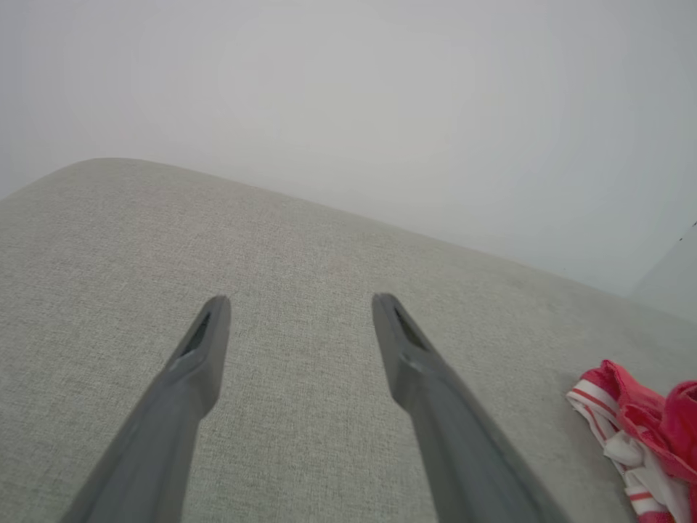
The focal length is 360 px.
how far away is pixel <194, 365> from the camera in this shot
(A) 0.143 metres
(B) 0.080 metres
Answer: B
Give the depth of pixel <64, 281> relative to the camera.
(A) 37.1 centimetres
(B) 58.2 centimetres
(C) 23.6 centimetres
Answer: C
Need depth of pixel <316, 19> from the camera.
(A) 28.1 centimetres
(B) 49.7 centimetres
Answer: B
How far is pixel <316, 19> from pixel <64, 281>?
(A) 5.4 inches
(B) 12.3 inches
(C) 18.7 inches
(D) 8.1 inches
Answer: C
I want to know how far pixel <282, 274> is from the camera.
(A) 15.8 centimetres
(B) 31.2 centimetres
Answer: B
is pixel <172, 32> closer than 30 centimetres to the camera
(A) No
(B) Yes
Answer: A
